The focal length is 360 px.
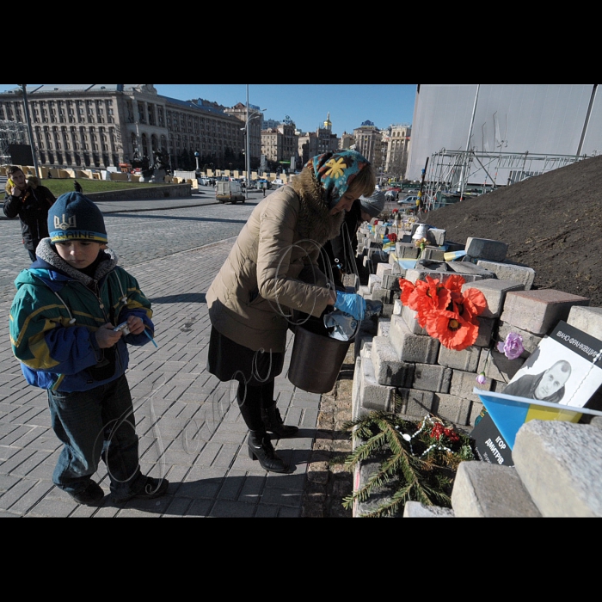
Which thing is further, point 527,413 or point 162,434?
point 162,434

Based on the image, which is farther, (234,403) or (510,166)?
(510,166)

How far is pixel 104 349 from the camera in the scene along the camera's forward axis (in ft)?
6.48

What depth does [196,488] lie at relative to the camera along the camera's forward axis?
2.50 meters

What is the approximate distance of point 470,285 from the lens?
259cm

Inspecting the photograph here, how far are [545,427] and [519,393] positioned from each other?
1353mm

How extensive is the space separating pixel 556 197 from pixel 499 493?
8492 millimetres

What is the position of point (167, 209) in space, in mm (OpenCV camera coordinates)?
(-7979, -5465, 21688)

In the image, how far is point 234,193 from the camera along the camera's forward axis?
2856 cm

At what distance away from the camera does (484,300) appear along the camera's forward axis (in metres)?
2.42

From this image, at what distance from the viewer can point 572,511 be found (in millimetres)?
855

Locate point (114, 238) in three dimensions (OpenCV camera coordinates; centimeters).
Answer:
(-597, -200, 1165)

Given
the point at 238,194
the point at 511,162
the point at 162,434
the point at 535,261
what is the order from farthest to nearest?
the point at 238,194, the point at 511,162, the point at 535,261, the point at 162,434

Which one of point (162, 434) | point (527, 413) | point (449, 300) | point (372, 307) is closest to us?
point (527, 413)

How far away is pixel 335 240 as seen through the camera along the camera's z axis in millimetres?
3832

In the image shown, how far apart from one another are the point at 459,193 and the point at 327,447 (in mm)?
18971

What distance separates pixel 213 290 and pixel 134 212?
1967 cm

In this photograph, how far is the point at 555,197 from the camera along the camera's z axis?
763 centimetres

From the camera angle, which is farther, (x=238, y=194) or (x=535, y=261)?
(x=238, y=194)

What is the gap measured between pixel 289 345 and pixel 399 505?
3.04 meters

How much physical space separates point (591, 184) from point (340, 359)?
7624 mm

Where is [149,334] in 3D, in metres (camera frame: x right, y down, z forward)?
(-0.89, 0.19, 2.12)

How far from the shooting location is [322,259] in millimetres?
3336
